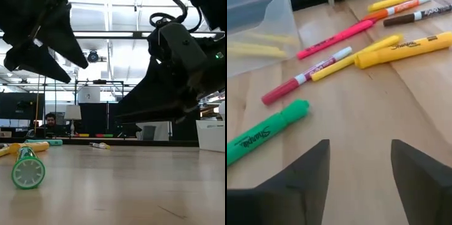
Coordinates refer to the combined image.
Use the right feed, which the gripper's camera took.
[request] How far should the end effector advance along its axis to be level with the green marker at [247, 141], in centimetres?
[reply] ~6.9 cm
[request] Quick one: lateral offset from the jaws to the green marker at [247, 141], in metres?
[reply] 0.098 m to the left
